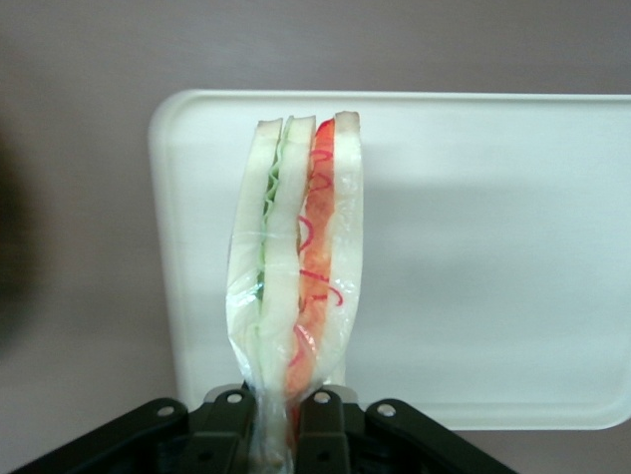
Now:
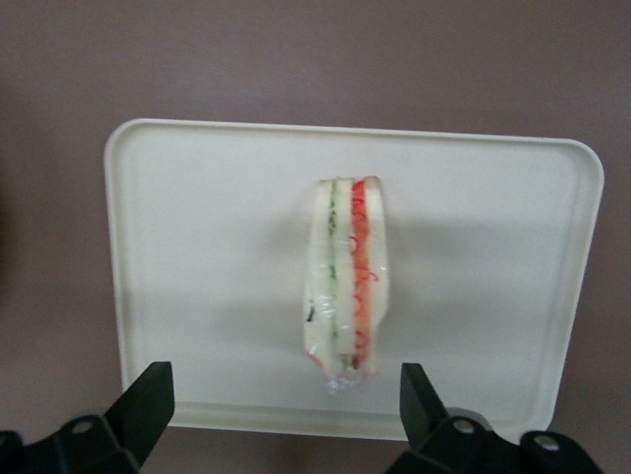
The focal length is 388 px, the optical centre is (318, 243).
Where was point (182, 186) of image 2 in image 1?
[242, 167]
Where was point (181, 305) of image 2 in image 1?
hidden
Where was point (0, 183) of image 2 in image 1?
[29, 173]
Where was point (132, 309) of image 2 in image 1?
[186, 308]
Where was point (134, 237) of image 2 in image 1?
[186, 228]
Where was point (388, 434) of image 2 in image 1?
[464, 424]
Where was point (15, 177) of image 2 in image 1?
[46, 165]
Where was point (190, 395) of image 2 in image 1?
hidden
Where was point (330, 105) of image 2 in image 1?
[412, 67]
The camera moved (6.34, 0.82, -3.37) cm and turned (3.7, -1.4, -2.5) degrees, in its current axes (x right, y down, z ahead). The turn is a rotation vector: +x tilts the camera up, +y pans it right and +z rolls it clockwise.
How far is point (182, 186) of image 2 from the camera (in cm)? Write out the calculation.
In image 1: (242, 167)
Lens distortion: small
Corrected for the turn = (242, 167) rotated by (-3.7, 1.4, 2.5) degrees = (255, 190)
Shift in x = 255 - 182 = 73 px
Pixels from centre = 255 - 318 = -63 px
Depth = (focal length × move right - pixels from centre × move ahead) / shift = (388 × 6.34 - (-63) × (-3.37)) / 73 = (2459.92 - 212.31) / 73 = 2247.61 / 73 = 30.8 cm
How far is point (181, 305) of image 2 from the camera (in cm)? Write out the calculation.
In image 1: hidden, so can't triangulate
Depth by eye ≈ 33.0 cm
